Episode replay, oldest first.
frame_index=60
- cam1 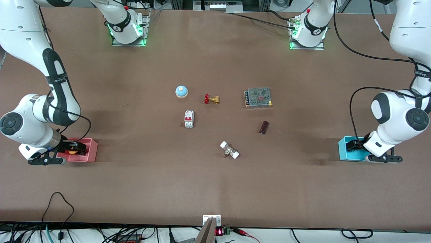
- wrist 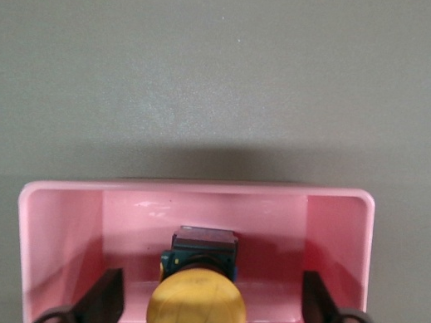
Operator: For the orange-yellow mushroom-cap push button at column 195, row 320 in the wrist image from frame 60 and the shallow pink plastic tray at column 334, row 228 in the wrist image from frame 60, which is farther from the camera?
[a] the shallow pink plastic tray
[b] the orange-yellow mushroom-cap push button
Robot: a
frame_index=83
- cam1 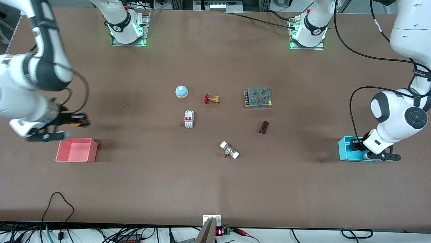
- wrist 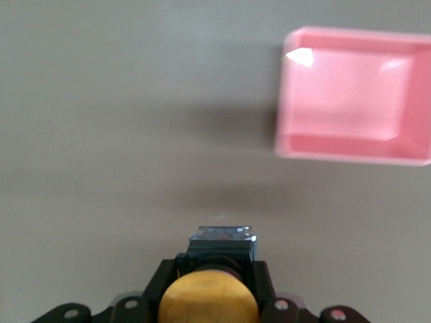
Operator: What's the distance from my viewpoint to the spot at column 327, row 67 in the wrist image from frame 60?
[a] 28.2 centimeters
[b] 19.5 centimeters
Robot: b
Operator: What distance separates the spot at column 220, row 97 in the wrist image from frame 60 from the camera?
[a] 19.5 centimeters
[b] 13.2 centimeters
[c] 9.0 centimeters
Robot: a
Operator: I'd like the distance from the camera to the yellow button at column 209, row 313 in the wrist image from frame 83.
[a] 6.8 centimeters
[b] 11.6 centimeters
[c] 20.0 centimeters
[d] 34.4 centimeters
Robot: b
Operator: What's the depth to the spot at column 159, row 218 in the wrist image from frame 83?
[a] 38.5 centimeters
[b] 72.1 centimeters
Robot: a
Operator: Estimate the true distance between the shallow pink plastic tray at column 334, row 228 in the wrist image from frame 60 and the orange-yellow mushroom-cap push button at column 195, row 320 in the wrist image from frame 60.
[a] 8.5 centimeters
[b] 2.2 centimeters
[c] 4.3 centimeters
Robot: a
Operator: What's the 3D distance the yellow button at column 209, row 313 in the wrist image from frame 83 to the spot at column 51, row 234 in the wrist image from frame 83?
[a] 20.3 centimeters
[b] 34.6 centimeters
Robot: b
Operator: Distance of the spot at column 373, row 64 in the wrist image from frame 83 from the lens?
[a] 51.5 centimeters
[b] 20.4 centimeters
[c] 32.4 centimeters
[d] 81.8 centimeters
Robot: c
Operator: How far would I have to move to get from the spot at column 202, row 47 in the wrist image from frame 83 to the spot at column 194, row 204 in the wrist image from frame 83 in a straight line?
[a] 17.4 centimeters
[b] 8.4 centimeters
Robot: a
